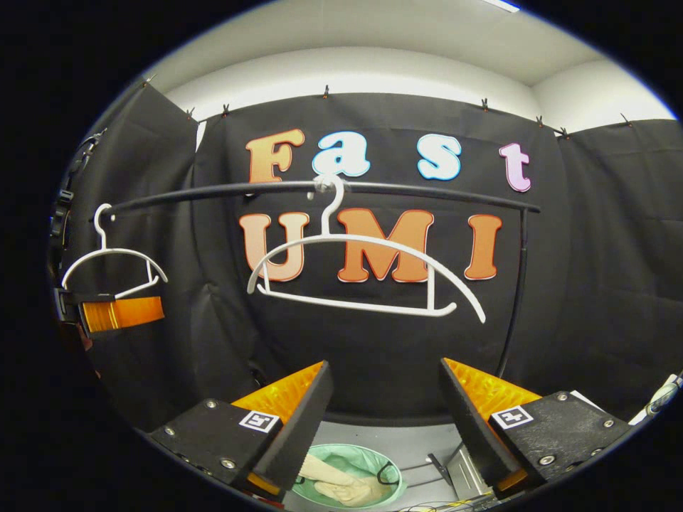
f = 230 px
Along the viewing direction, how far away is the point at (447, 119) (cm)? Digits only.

79.4

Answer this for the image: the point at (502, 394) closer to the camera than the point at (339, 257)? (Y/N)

Y

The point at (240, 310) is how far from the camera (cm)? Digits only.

109.8

